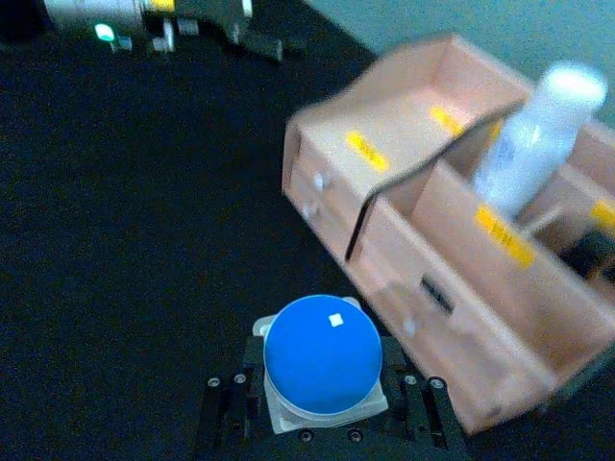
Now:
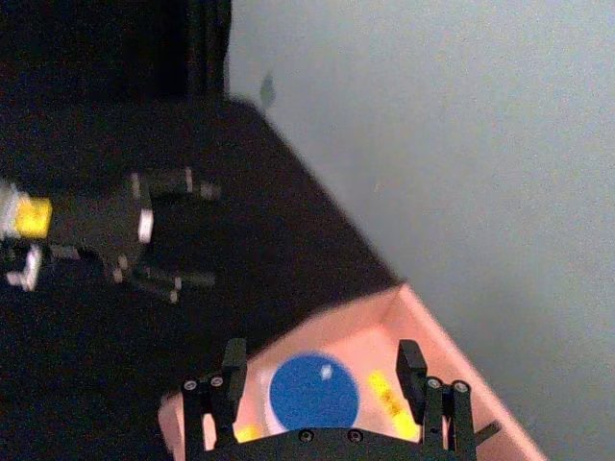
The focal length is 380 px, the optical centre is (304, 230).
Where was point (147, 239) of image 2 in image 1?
[250, 14]
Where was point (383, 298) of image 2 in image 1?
[440, 44]
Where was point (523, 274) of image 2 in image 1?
[543, 36]
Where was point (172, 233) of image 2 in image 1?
[233, 69]
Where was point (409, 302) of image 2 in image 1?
[462, 46]
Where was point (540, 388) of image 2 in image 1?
hidden
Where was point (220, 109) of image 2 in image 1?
out of view
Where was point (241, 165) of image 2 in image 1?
[275, 22]
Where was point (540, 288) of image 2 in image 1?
[557, 43]
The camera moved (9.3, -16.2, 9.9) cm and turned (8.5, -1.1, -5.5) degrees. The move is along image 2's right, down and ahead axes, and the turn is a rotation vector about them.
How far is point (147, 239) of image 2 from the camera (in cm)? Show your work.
Match in image 1: (250, 14)
Lens distortion: small
Without the rotation = (250, 14) rotated by (-8.5, 1.1, 5.5) degrees = (278, 80)
Parallax in y = 80 - 239 = -159 px
Pixels from centre = 80 - 230 = -150 px
Depth = (focal length * move down - pixels from centre * move ahead) / parallax = (380 * (-16.2) - (-150) * 9.9) / (-159) = (-6156 - (-1485)) / (-159) = -4671 / (-159) = 29.4 cm
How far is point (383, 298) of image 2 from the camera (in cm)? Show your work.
Match in image 1: (440, 44)
Lens distortion: small
Without the rotation = (440, 44) rotated by (-8.5, 1.1, 5.5) degrees = (454, 122)
Parallax in y = 122 - 298 = -176 px
Pixels from centre = 122 - 230 = -108 px
Depth = (focal length * move down - pixels from centre * move ahead) / parallax = (380 * (-16.2) - (-108) * 9.9) / (-176) = (-6156 - (-1069.2)) / (-176) = -5086.8 / (-176) = 28.9 cm
